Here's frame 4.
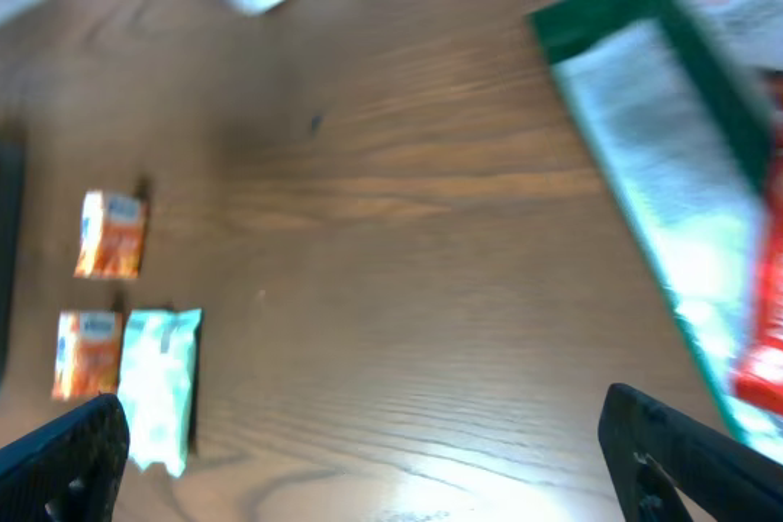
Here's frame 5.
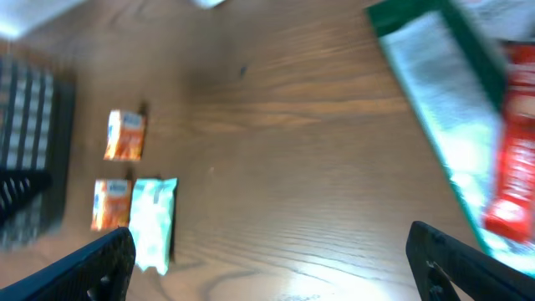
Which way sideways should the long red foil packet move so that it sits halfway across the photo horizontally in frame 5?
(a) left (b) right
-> (a)
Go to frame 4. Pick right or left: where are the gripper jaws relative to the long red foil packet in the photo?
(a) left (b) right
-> (a)
